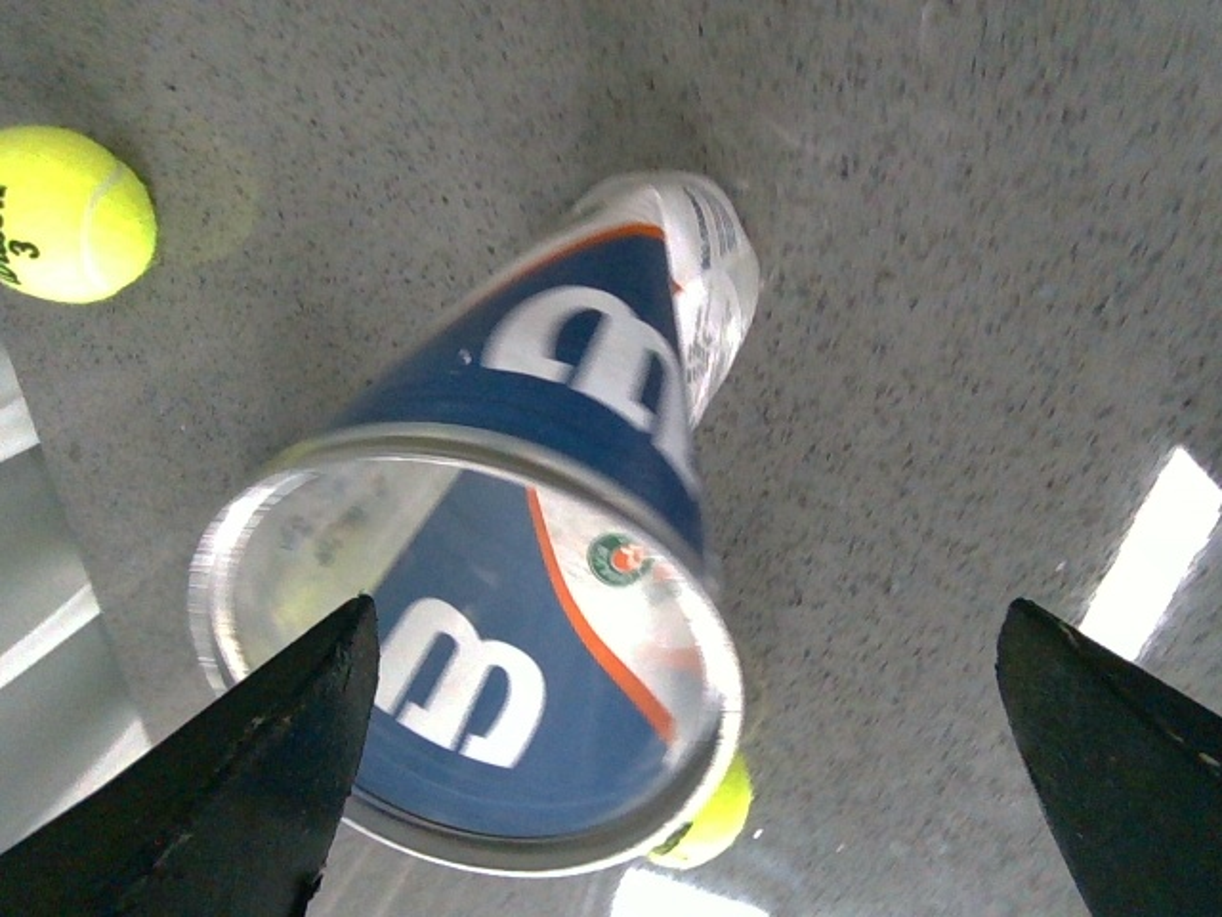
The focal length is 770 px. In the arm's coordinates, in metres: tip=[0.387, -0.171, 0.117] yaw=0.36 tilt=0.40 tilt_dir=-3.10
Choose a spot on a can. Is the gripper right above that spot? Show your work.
Can: pixel (482, 430)
Going straight down, the gripper lands at: (836, 330)
Gap right in the picture ≈ -0.023 m
Gap up in the picture ≈ 0.027 m (as if seen from straight overhead; perspective puts the point's pixel below the landing spot)
Picture right, in the arm's axes = (cos(yaw), sin(yaw)) = (cos(0.36), sin(0.36)) = (0.936, 0.352)
Picture up, in the arm's axes = (-sin(yaw), cos(yaw)) = (-0.352, 0.936)
Move = gap right × picture right + gap up × picture up = -0.023 × (0.936, 0.352) + 0.027 × (-0.352, 0.936) = (-0.031, 0.017) m
New position = tip + move = (0.387, -0.171) + (-0.031, 0.017) = (0.356, -0.154) m
Length of the move = √((-0.031)² + 0.017²) = 0.035 m
Lined up (within 0.02 m)? 0.035 ≥ 0.02, so no
